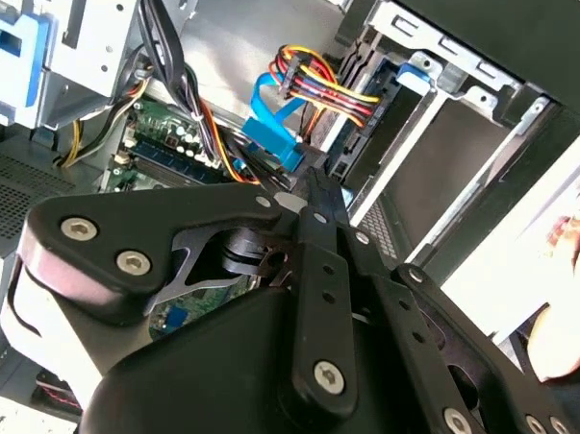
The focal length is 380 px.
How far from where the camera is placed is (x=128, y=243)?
77 mm

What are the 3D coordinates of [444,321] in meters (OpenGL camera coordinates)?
(0.044, -0.030, -0.107)

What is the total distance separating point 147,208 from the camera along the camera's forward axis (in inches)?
3.50

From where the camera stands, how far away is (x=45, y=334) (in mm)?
73

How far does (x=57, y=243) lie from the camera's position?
6.8 centimetres

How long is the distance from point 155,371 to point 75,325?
0.74 inches

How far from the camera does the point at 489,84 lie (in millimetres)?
182

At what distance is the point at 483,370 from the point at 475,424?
3.0 centimetres

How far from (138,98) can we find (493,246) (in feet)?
1.302

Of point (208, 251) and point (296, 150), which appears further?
point (296, 150)

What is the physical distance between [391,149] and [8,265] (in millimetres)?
272

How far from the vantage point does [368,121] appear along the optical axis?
0.200m

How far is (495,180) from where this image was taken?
201mm

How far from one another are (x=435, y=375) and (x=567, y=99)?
169 millimetres

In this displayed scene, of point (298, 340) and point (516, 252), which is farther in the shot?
point (516, 252)

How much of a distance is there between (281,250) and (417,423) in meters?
0.061

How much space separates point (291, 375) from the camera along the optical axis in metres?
0.064

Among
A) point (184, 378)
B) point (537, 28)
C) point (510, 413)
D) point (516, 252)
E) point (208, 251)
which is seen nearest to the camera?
point (184, 378)

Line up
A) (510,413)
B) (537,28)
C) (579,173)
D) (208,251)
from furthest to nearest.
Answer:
(579,173) → (537,28) → (208,251) → (510,413)

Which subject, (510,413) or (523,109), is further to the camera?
(523,109)

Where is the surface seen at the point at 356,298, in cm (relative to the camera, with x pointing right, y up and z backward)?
(1.9, -2.3, -10.9)

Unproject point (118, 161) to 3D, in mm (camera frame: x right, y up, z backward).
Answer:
(-158, 51, -351)

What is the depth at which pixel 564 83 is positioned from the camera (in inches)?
6.89
